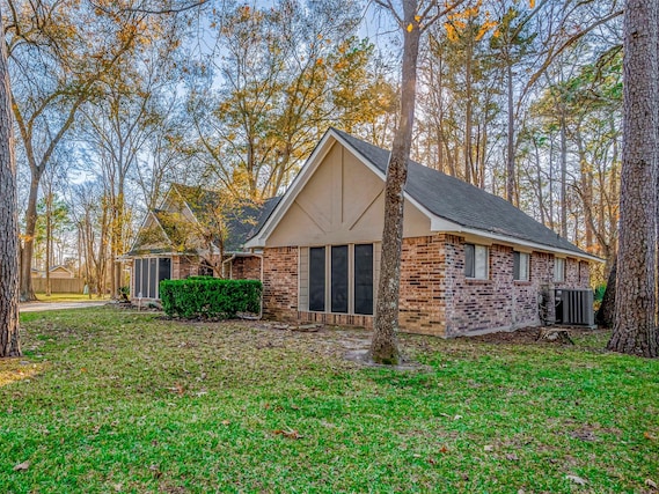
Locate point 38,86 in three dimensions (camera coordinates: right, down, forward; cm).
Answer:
(-647, -358, 951)

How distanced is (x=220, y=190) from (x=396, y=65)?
25.7 feet

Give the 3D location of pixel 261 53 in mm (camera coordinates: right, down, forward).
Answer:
(-3335, -9452, 20725)

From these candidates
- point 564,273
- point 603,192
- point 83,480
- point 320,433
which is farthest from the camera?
point 603,192

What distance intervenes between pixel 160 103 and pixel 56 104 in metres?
5.86

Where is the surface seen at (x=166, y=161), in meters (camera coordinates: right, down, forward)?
(-9.36, -4.91, 24.40)

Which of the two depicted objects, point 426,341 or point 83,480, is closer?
point 83,480

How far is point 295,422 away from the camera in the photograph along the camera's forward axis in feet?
11.8

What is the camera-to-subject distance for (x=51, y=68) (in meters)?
9.78

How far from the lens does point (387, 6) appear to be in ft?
20.1

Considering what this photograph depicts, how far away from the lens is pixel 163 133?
2333 centimetres

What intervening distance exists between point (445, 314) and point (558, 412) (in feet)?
16.0

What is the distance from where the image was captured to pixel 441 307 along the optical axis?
8895 mm

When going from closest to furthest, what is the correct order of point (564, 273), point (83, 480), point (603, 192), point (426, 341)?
point (83, 480), point (426, 341), point (564, 273), point (603, 192)

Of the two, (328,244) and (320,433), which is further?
(328,244)

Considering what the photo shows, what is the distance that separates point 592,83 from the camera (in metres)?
11.9

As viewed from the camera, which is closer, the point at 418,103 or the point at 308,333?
the point at 308,333

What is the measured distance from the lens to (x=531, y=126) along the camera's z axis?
22.1 meters

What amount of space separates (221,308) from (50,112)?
15.4 metres

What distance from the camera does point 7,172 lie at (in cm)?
600

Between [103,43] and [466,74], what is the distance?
14.8 metres

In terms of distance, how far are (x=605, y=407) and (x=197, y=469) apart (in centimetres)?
385

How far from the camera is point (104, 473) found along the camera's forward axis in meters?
2.68
